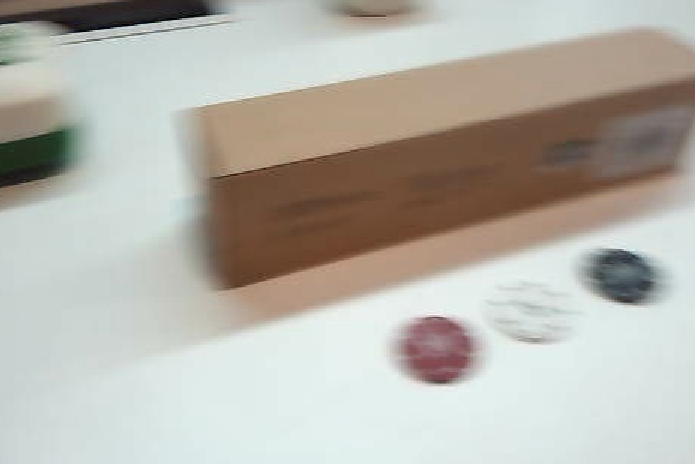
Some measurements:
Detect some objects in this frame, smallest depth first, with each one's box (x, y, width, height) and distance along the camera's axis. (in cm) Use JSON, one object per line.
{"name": "red poker chip", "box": [401, 317, 73, 66], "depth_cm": 31.6}
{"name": "white poker chip", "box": [488, 282, 90, 60], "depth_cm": 33.5}
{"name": "black poker chip", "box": [587, 249, 72, 54], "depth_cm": 35.3}

